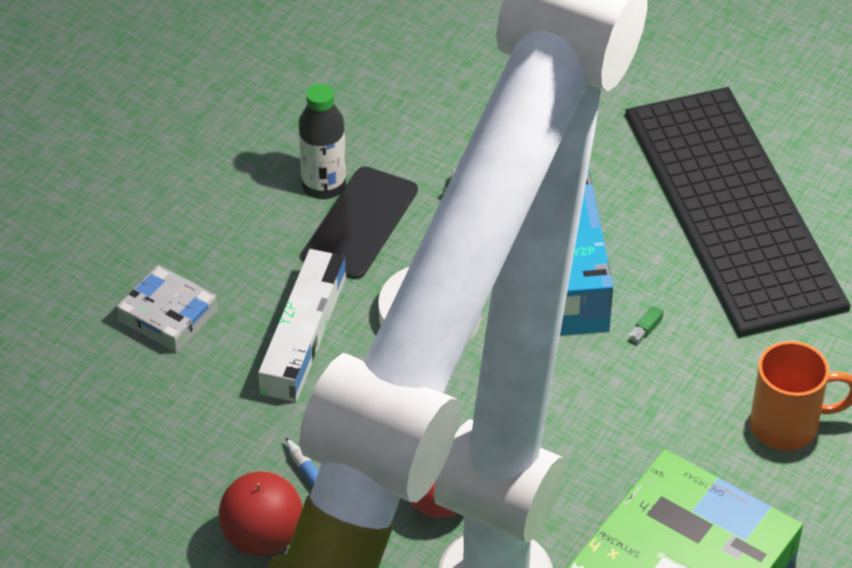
Find the distance between point x=849, y=485 and the camera. No need to be exact.
2.5 m.

Please compute the straight-line distance between the plug @ x=647, y=324 and point x=497, y=5. No need to be exact.
0.5 m.

Can you estimate how far the box @ x=167, y=308 is from the keyboard @ x=737, y=212? No need to be exact.
0.6 m.

Has the keyboard @ x=737, y=212 got more than 1 m of space between it and the camera? True or false?
True.

For point x=472, y=164 and the plug @ x=647, y=324, which is farther from the camera?
The plug @ x=647, y=324.

